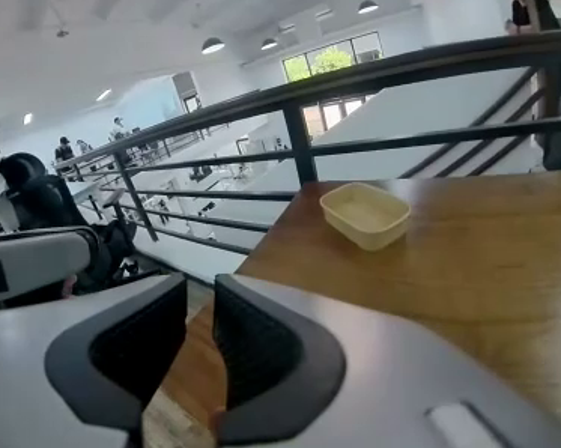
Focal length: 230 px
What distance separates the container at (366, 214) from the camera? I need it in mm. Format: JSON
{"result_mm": 487}

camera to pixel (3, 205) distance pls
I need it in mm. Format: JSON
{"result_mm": 518}

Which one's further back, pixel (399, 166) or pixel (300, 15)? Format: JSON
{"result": "pixel (300, 15)"}

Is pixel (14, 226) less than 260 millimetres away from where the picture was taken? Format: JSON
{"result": false}

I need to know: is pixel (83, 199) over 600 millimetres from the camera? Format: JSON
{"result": true}

